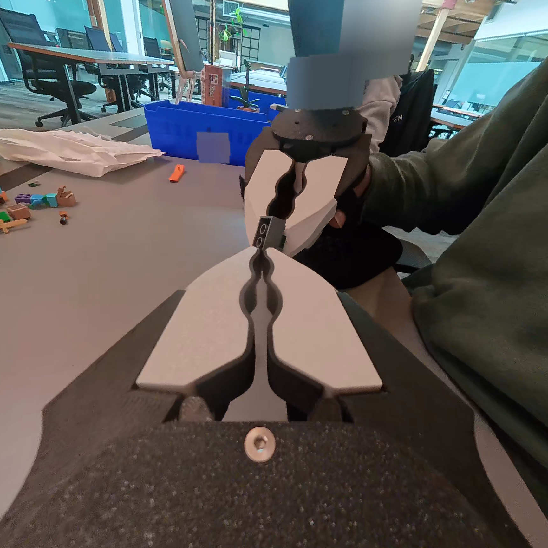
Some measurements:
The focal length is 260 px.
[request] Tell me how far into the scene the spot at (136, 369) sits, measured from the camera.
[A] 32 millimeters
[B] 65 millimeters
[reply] [B] 65 millimeters
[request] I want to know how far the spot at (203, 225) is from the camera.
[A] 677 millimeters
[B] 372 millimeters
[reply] [B] 372 millimeters
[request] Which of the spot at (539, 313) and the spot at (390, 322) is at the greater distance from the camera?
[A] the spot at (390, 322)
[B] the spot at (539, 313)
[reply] [A] the spot at (390, 322)
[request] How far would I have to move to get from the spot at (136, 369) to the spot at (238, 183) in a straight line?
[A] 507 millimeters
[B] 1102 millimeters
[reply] [A] 507 millimeters
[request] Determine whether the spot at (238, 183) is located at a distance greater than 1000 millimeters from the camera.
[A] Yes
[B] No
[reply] [B] No
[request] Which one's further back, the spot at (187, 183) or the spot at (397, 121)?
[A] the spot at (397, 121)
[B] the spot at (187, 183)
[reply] [A] the spot at (397, 121)
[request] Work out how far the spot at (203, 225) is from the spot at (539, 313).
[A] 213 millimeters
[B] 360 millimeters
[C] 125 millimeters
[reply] [B] 360 millimeters
